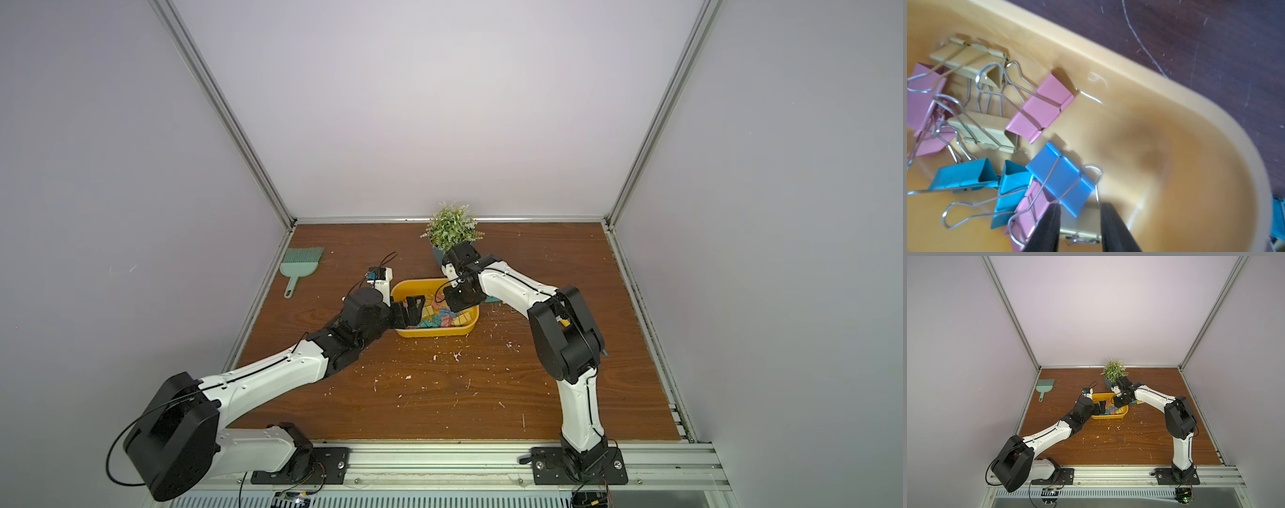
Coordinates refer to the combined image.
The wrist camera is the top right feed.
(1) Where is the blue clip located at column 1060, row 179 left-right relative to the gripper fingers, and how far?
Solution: 1.1 centimetres left
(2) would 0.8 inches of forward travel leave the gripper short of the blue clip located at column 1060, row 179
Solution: yes
